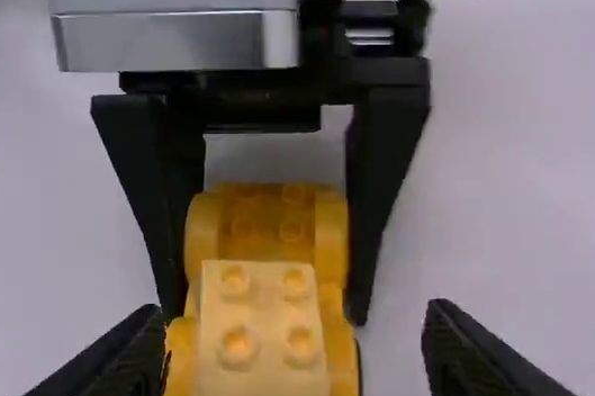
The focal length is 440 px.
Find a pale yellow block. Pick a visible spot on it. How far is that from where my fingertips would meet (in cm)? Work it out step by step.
Where the fingertips would meet: pixel (297, 326), depth: about 9.5 cm
Pale yellow block: pixel (261, 376), depth: about 10.2 cm
Forward = object depth - fingertip depth = 10.2 - 9.5 = 0.7 cm
Right of the fingertips: about -0.8 cm
Down from the fingertips: about 1.4 cm
Straight-line distance = sqrt(forward^2 + right^2 + down^2) = sqrt(0.7^2 + (-0.8)^2 + 1.4^2) = 1.8 cm
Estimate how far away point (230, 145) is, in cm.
21.8
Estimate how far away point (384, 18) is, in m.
0.134
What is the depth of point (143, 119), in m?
0.128
